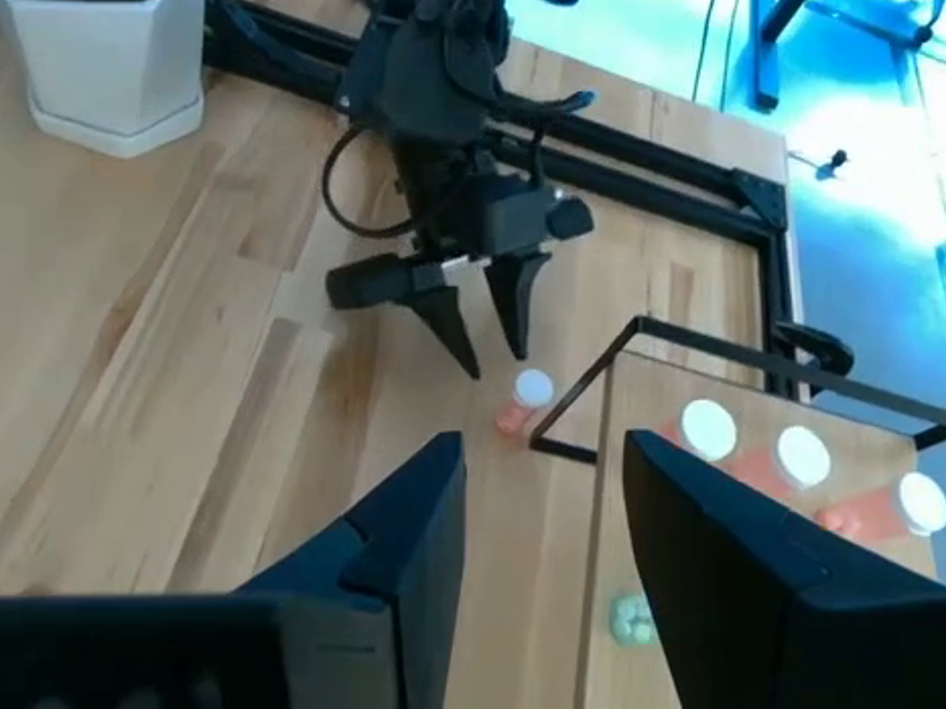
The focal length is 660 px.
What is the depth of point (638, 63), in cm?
222.9
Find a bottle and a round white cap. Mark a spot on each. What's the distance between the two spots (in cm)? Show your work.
Bottle: pixel (784, 468), depth: about 29.1 cm
Round white cap: pixel (922, 502), depth: about 29.9 cm
Offset across the image: about 7.0 cm
Depth offset = 29.9 - 29.1 = 0.8 cm
Distance = sqrt(offset across the image^2 + depth offset^2) = sqrt(7.0^2 + 0.8^2) = 7.0 cm
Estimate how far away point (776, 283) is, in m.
0.62
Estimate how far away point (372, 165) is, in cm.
57.4
